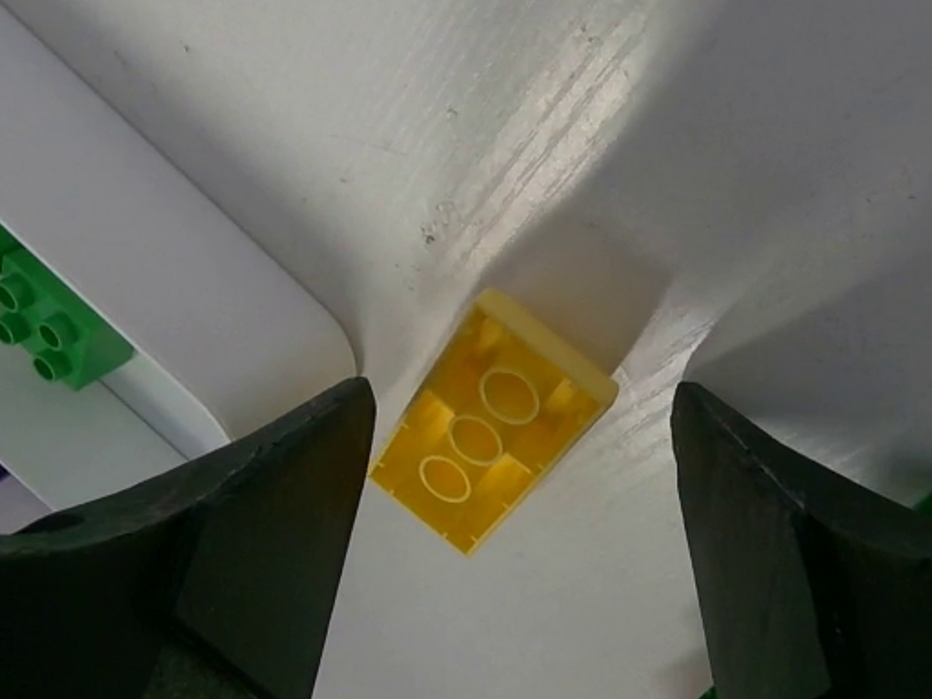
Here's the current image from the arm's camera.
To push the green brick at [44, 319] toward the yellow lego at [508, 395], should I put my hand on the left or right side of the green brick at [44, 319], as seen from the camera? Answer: left
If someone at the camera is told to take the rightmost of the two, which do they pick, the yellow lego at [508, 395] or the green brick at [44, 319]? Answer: the yellow lego
